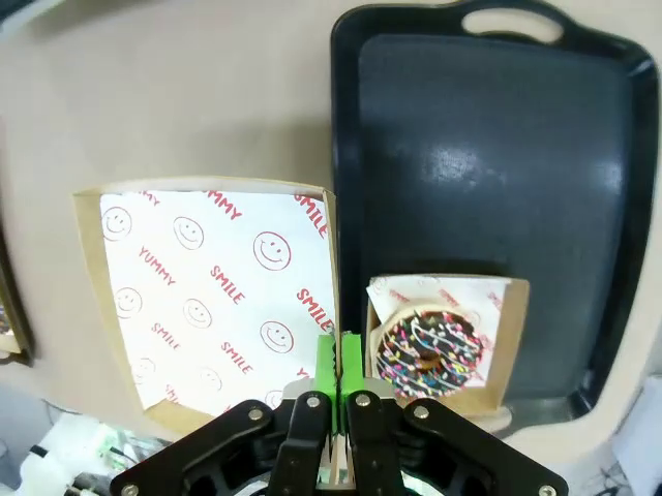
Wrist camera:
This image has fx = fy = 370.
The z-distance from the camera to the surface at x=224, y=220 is 5.4 inches.
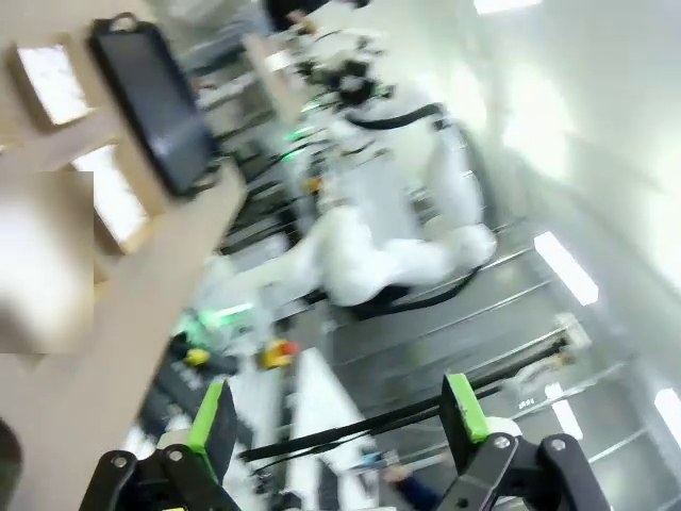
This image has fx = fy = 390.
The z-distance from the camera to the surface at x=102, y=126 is 18.8 inches.
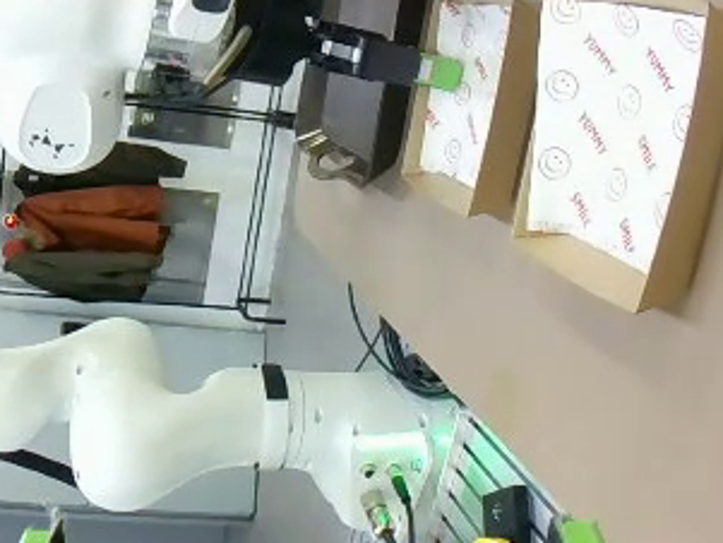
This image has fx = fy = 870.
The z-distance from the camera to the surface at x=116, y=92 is 22.4 inches.
